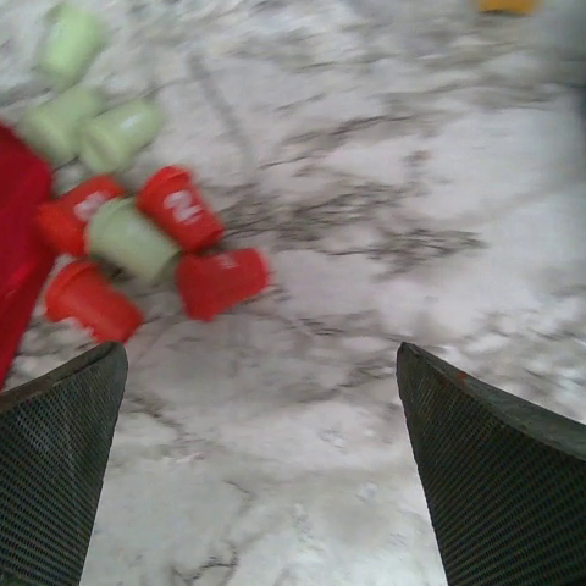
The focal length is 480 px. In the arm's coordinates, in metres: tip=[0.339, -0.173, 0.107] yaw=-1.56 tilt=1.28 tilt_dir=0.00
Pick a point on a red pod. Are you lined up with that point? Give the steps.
Red pod: pixel (169, 198)
Where the gripper would land if it went straight down: (245, 408)
Offset right in the picture ≈ -0.042 m
Offset up in the picture ≈ 0.103 m
Picture right, in the arm's axes = (cos(yaw), sin(yaw)) = (cos(-1.56), sin(-1.56)) = (0.011, -1.000)
Picture up, in the arm's axes = (-sin(yaw), cos(yaw)) = (1.000, 0.011)
Move = offset right * picture right + offset up * picture up = -0.042 * (0.011, -1.000) + 0.103 * (1.000, 0.011) = (0.103, 0.043) m
Target = tip + move = (0.339, -0.173) + (0.103, 0.043) = (0.442, -0.130) m
Length of the move = sqrt(0.103^2 + 0.043^2) = 0.112 m
Lined up (within 0.02 m)? 0.112 >= 0.02, so no
